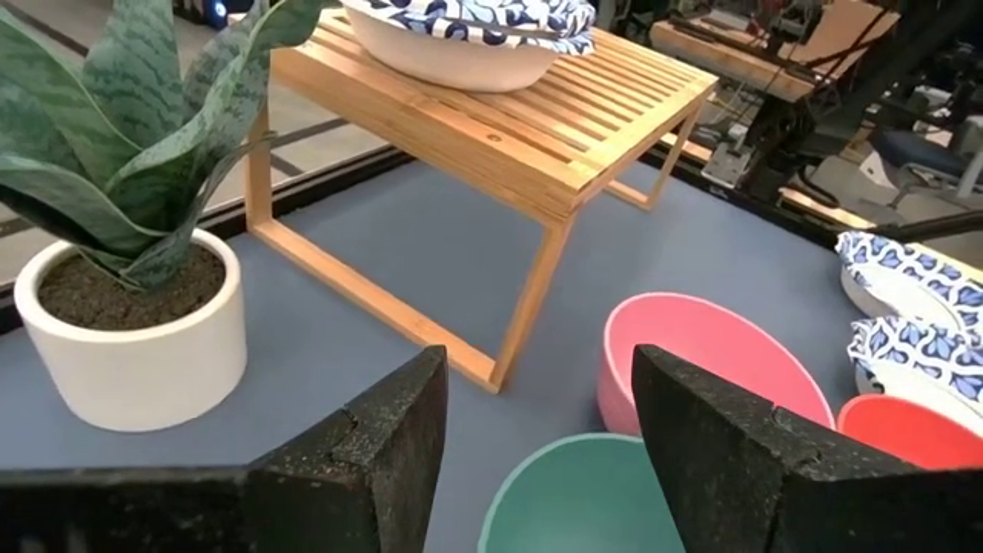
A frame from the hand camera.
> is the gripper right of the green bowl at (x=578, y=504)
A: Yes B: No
B
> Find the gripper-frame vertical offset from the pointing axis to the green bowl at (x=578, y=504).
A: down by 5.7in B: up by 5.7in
A
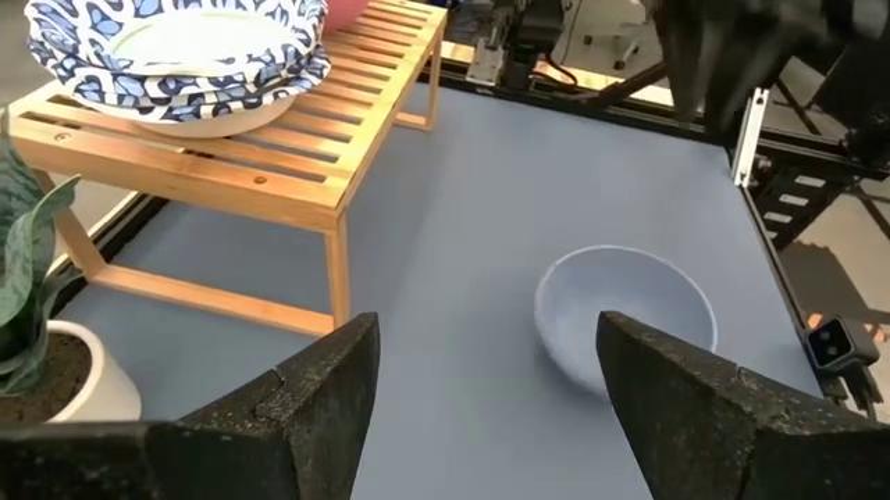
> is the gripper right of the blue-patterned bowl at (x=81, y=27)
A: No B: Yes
B
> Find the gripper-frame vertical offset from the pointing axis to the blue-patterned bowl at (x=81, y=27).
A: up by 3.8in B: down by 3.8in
A
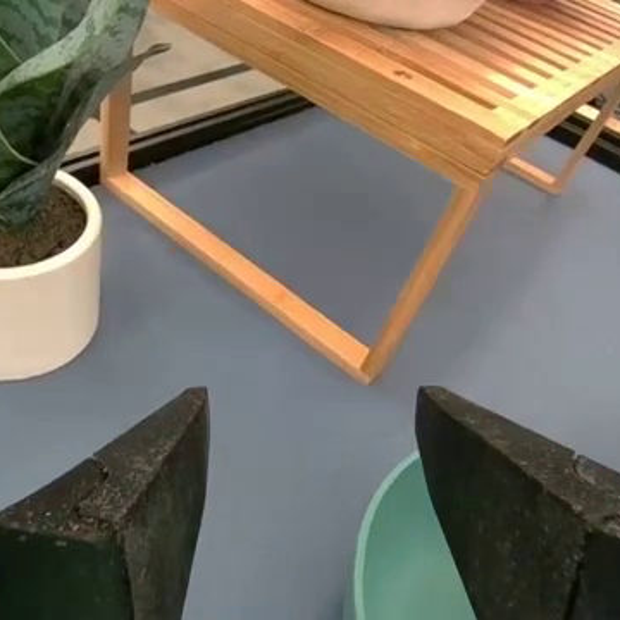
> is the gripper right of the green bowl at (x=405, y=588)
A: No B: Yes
A
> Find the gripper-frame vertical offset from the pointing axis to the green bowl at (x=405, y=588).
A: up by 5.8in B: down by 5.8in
B
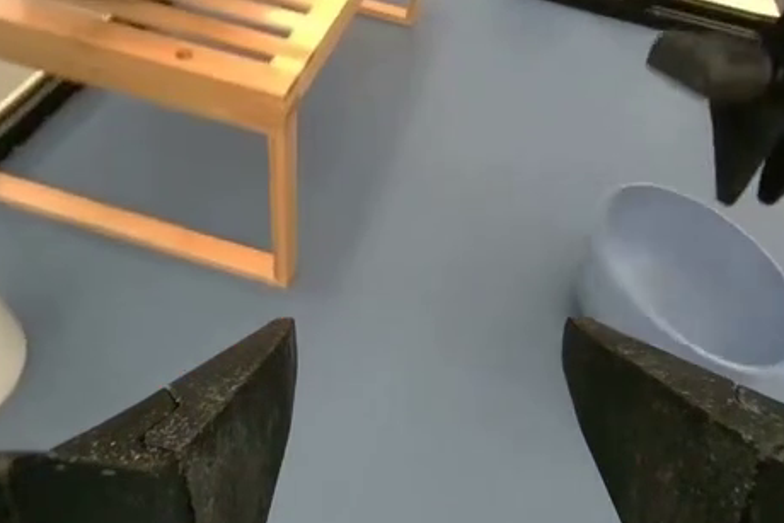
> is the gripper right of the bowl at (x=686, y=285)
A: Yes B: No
B
